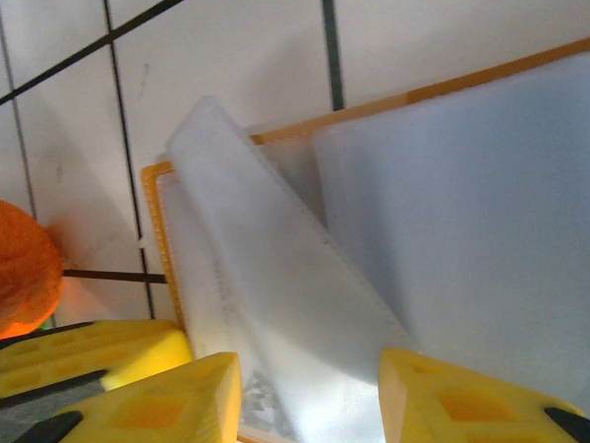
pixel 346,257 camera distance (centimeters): 10
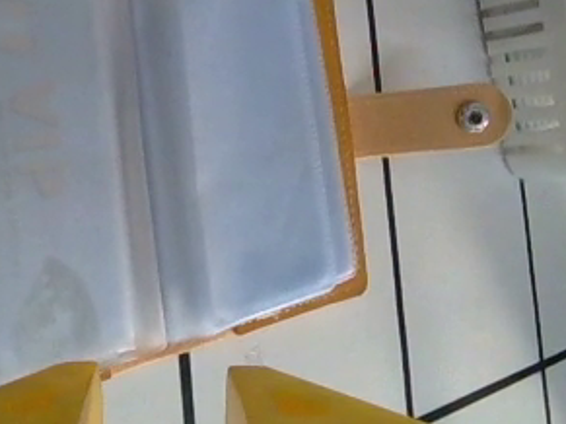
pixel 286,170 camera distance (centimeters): 23
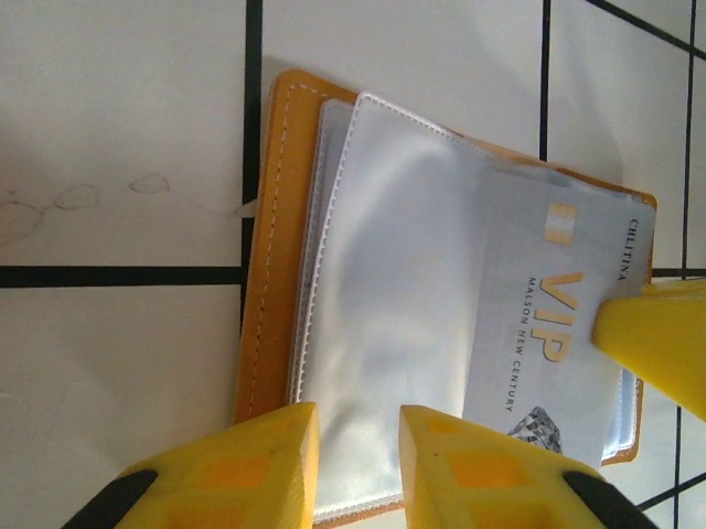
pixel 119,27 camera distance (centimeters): 8
